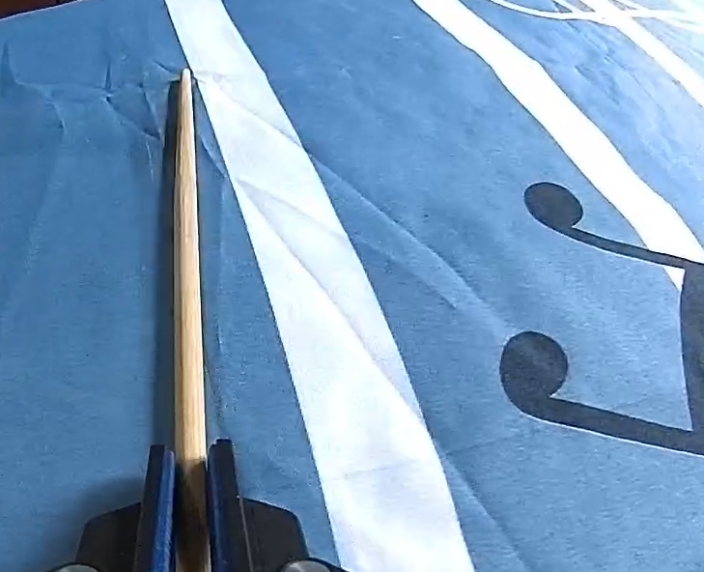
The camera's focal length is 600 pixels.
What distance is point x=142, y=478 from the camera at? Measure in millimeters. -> 122 millimeters
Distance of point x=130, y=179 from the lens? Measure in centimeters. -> 18.6 centimeters
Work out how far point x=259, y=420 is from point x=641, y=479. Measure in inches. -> 3.9 inches
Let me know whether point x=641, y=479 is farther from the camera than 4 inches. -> Yes
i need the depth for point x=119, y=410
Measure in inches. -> 5.2 inches
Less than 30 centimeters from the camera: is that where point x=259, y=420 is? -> Yes
